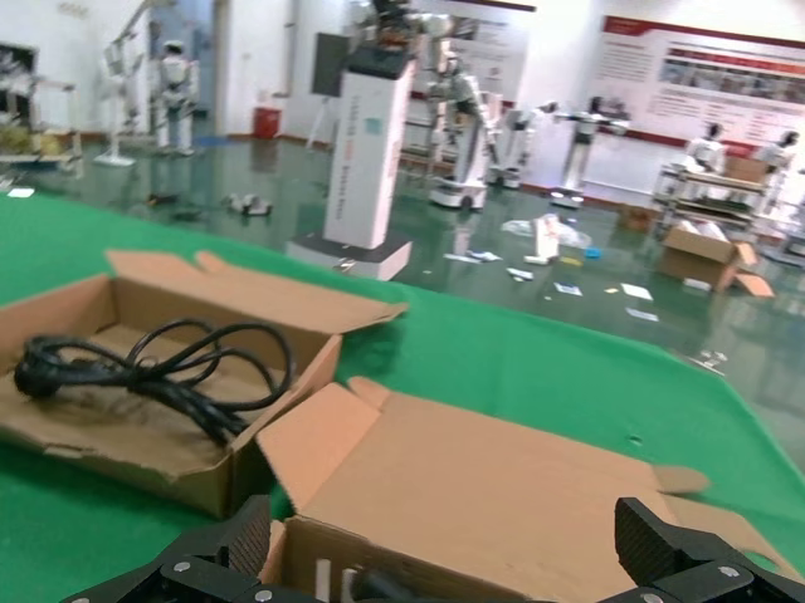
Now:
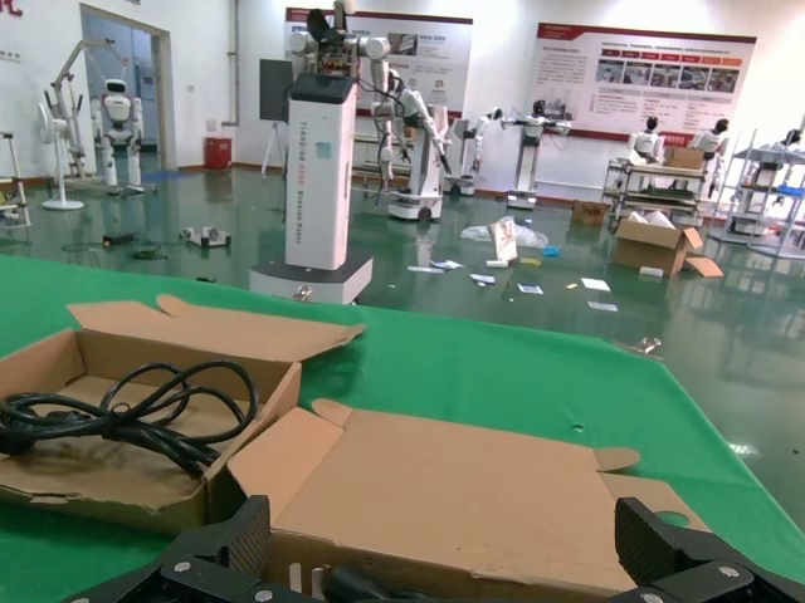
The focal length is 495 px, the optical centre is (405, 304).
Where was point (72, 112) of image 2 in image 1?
[130, 71]
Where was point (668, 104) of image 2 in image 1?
[734, 112]
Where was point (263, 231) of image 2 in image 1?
[303, 205]
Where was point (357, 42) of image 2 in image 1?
[418, 18]
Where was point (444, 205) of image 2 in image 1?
[487, 196]
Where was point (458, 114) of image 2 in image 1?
[511, 105]
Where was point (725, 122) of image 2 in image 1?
[793, 135]
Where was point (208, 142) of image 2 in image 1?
[258, 112]
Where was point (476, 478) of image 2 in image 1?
[525, 483]
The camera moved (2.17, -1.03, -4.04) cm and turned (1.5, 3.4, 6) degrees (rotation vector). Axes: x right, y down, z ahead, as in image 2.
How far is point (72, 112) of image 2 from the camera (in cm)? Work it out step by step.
In image 1: (130, 71)
Lens distortion: small
Corrected for the turn = (130, 71) rotated by (-1.5, -3.4, -6) degrees = (71, 111)
Shift in x = 71 - 72 = -1 px, too small to triangulate
Estimated depth ≈ 485.6 cm
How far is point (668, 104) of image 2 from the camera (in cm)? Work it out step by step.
In image 1: (734, 112)
Lens distortion: small
Corrected for the turn = (734, 112) rotated by (-1.5, -3.4, -6) degrees = (670, 103)
Shift in x = 670 - 668 = 2 px, too small to triangulate
Estimated depth ≈ 617.6 cm
